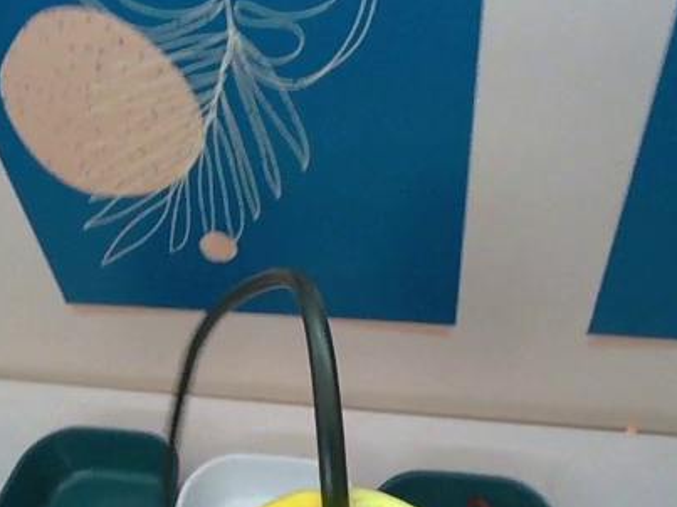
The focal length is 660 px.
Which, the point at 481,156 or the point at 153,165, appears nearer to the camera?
the point at 481,156

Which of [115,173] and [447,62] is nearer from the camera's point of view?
[447,62]

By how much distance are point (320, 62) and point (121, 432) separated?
0.411 meters

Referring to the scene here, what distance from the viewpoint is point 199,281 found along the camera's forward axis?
0.658 m

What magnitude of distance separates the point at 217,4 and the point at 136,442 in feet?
1.390

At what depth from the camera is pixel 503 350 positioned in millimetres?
659

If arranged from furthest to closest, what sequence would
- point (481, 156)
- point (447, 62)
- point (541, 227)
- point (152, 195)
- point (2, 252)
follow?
point (2, 252)
point (152, 195)
point (541, 227)
point (481, 156)
point (447, 62)

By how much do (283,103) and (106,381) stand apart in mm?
449

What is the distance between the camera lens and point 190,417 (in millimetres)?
739

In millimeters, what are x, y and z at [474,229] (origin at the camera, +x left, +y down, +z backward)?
(-116, -20, -570)

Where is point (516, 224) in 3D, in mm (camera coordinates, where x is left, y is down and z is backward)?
(-150, -24, -562)

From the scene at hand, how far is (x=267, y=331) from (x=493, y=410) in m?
0.262

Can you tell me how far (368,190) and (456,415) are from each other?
1.016 feet

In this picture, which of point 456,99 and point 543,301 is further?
point 543,301

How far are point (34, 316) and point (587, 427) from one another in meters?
0.624

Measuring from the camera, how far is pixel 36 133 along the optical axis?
22.47 inches

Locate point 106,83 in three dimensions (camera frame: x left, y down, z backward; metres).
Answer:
(0.185, -0.135, -0.530)

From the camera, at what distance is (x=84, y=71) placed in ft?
1.724

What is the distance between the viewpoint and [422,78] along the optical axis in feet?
1.610

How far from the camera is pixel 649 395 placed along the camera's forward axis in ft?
2.202

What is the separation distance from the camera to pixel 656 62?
0.461 metres

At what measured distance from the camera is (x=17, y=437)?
728 millimetres

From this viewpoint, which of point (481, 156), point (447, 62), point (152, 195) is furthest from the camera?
point (152, 195)
